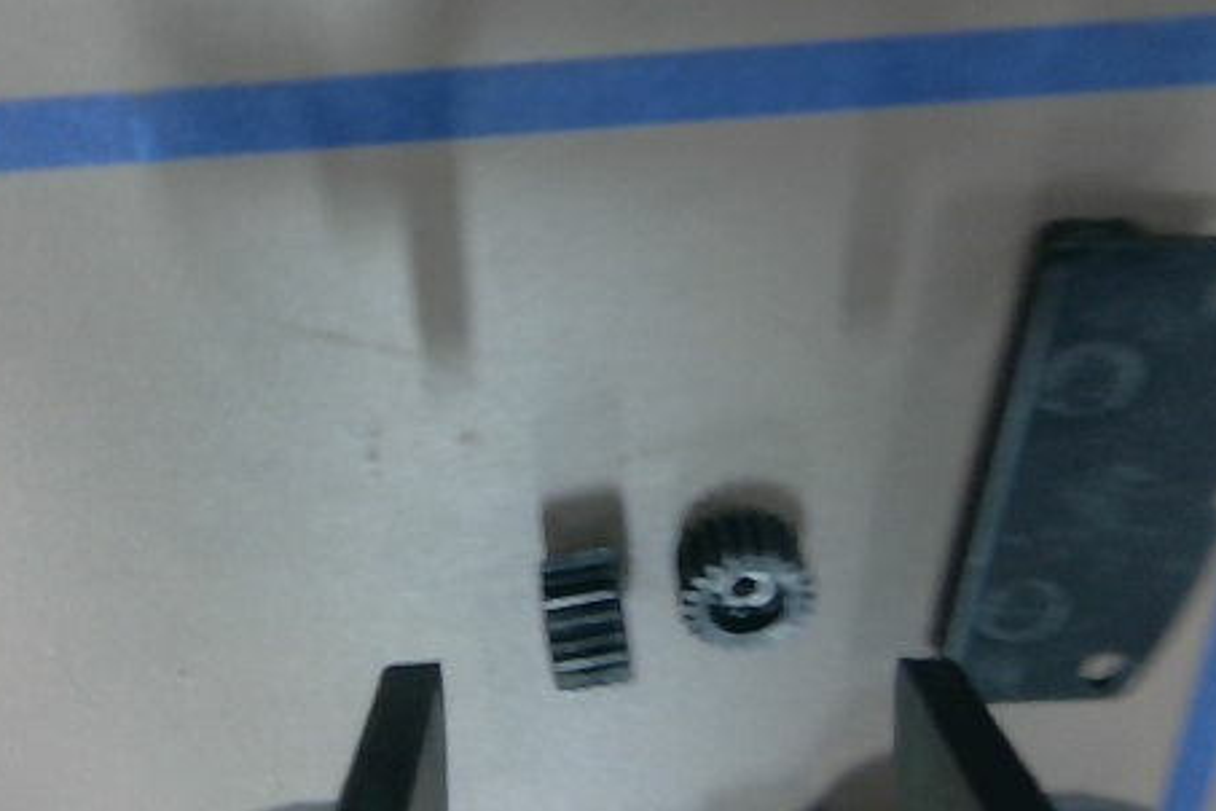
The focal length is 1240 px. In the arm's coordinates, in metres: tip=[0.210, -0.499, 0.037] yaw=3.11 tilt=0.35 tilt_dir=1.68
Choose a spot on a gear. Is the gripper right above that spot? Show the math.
Gear: pixel (744, 589)
Spot straight below the gripper: (633, 509)
Gap right in the image ~ 0.017 m
Gap up in the image ~ -0.014 m
Image right, in the arm's axes = (cos(yaw), sin(yaw)) = (cos(3.11), sin(3.11)) = (-1.000, 0.032)
Image up, in the arm's axes = (-sin(yaw), cos(yaw)) = (-0.032, -1.000)
Move = gap right * image right + gap up * image up = 0.017 * (-1.000, 0.032) + (-0.014) * (-0.032, -1.000) = (-0.017, 0.015) m
Goal = tip + move = (0.210, -0.499) + (-0.017, 0.015) = (0.193, -0.484) m
Distance to move = sqrt((-0.017)**2 + 0.015**2) = 0.023 m
Lined up (within 0.02 m)? 0.023 >= 0.02, so no
